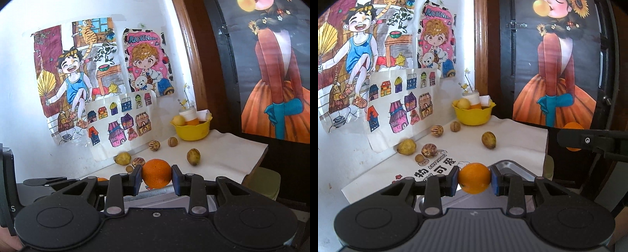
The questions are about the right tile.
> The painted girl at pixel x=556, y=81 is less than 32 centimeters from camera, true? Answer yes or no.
No.
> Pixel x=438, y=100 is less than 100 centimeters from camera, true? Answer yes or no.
Yes.
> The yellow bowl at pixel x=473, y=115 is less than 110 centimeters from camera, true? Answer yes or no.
Yes.
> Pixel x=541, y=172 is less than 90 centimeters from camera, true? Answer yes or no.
Yes.
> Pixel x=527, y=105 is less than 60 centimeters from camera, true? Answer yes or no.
No.
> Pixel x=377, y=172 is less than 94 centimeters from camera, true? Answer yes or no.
Yes.
